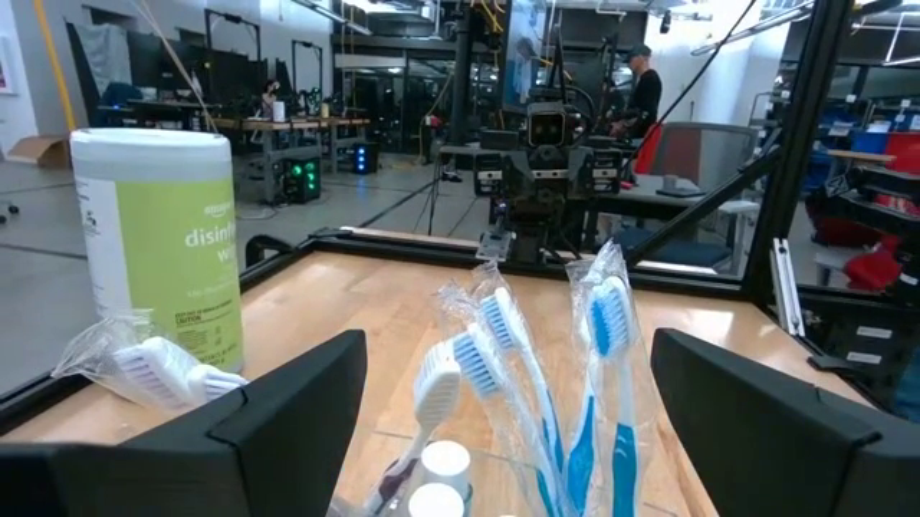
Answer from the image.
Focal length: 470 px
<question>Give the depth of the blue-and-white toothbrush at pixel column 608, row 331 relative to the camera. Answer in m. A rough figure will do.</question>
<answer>0.17 meters or so.</answer>
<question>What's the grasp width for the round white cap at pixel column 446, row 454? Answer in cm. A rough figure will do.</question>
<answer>2 centimeters wide.</answer>
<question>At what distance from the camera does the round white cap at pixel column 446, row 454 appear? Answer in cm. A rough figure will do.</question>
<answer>The camera is 21 centimeters from the round white cap at pixel column 446, row 454.</answer>
